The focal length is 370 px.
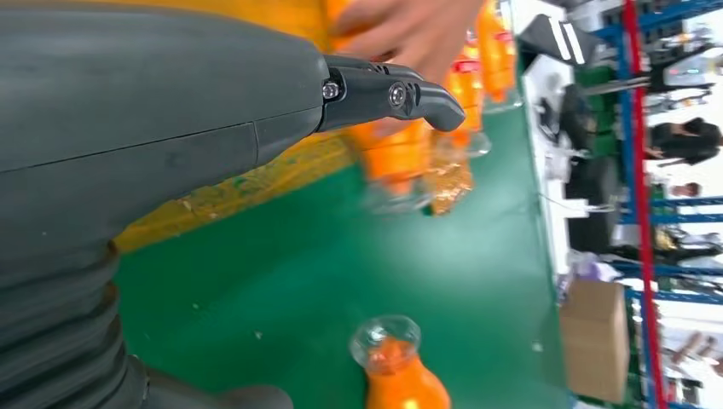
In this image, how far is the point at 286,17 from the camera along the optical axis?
288 mm

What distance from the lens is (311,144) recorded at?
0.981 ft
